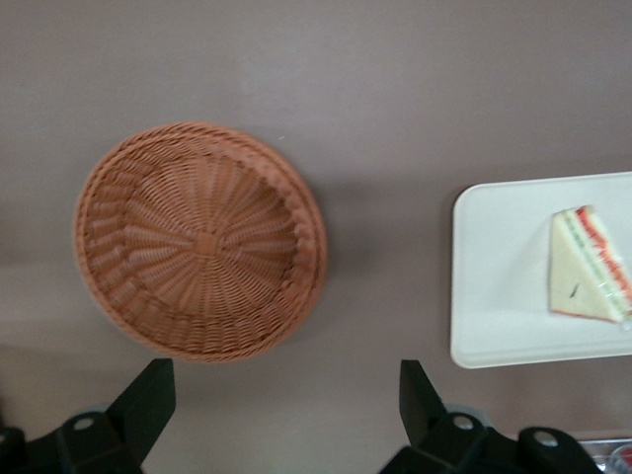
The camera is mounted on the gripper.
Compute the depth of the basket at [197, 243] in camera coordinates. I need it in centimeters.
About 48.6 centimeters
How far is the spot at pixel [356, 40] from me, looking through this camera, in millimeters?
About 434 millimeters
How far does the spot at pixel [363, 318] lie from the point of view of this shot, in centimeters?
About 53.4 centimeters
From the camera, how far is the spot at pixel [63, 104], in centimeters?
About 44.7 centimeters
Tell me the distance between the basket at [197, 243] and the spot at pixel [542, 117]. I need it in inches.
About 17.9 inches
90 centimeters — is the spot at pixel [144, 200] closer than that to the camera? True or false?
True
